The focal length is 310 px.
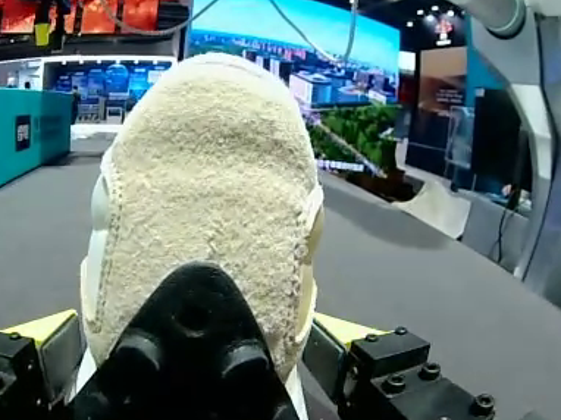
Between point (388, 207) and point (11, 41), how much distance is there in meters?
6.487

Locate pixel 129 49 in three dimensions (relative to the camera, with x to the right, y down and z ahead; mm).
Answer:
(-2759, -3172, 4932)

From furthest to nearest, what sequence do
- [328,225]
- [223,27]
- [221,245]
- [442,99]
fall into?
[442,99]
[223,27]
[328,225]
[221,245]

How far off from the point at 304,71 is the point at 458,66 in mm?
3386

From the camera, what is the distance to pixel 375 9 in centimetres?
490.5

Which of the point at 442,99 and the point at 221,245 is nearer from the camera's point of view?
the point at 221,245

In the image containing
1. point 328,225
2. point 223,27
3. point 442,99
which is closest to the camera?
point 328,225

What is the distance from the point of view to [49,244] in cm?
19.6

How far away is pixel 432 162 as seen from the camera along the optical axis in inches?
181.77

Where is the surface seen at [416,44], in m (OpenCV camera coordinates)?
(2.623, -2.868, 4.671)

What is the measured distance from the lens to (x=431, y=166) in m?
4.651

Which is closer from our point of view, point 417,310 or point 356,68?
point 417,310

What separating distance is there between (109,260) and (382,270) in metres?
0.241

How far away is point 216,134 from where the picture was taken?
5.9 centimetres

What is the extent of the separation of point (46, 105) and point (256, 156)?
564 millimetres

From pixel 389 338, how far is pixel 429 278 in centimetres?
20.0

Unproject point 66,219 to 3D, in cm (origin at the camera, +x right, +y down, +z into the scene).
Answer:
(-20.3, 1.0, 24.7)

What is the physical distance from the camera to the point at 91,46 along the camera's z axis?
457.3 centimetres

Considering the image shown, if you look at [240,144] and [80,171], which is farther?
[80,171]

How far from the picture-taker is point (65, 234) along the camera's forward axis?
0.718 ft

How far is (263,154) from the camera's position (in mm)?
62

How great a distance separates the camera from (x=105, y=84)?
4968 millimetres

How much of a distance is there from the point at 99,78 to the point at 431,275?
6.388 metres
